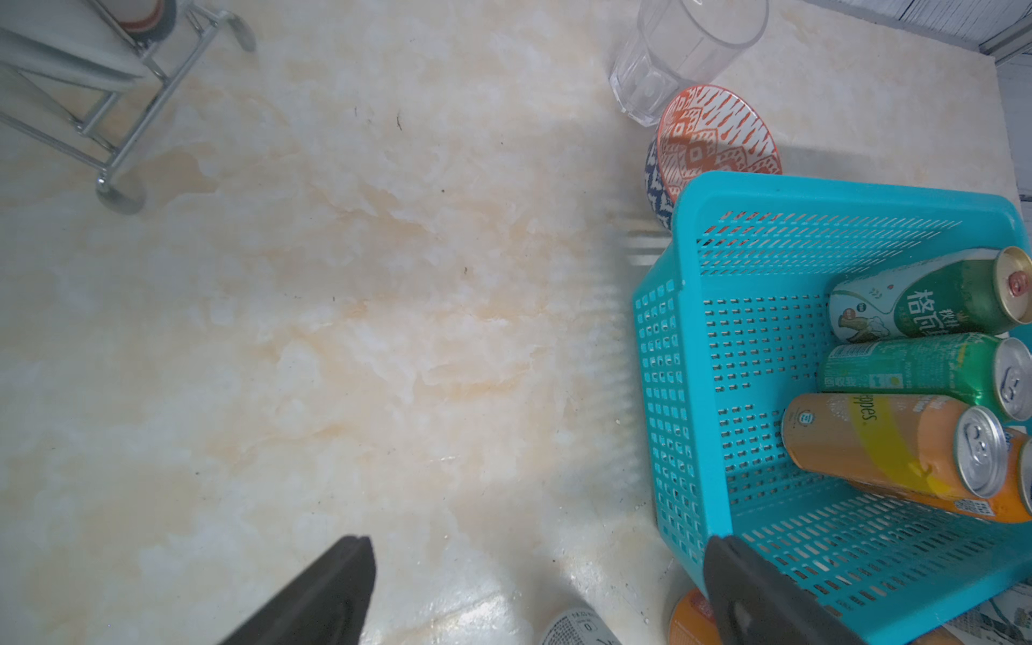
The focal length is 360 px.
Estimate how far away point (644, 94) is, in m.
0.286
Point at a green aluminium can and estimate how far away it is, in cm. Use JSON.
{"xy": [954, 357], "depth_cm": 24.9}
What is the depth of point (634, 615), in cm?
26.8
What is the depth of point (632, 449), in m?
0.281
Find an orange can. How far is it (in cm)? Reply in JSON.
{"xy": [926, 444], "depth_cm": 22.6}
